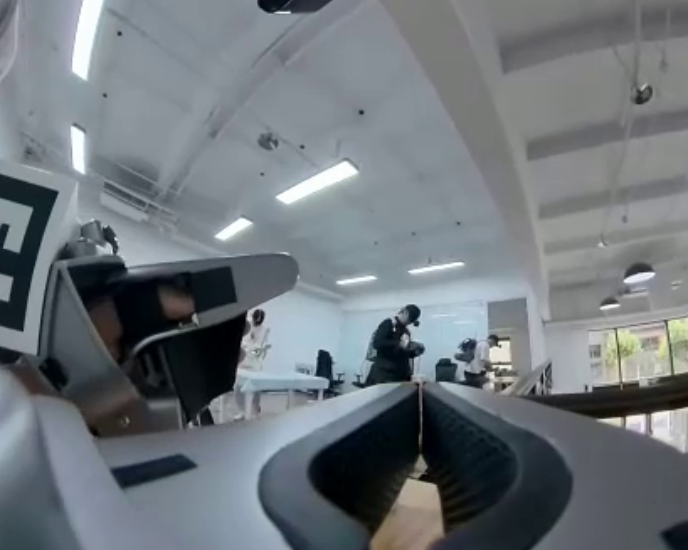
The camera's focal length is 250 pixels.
1. Is pixel x=582, y=211 set back farther from the camera than pixel x=483, y=27?
A: Yes B: No
A
2. the depth at pixel x=391, y=301?
A: 1.10 metres B: 6.10 metres C: 1.94 metres D: 3.44 metres
B
3. At what distance from the camera does pixel x=572, y=140 appear?
A: 1.17 metres B: 2.05 metres
B
4. Next: pixel x=532, y=32 or pixel x=359, y=84, which is closer to the camera?
A: pixel x=359, y=84 B: pixel x=532, y=32
B
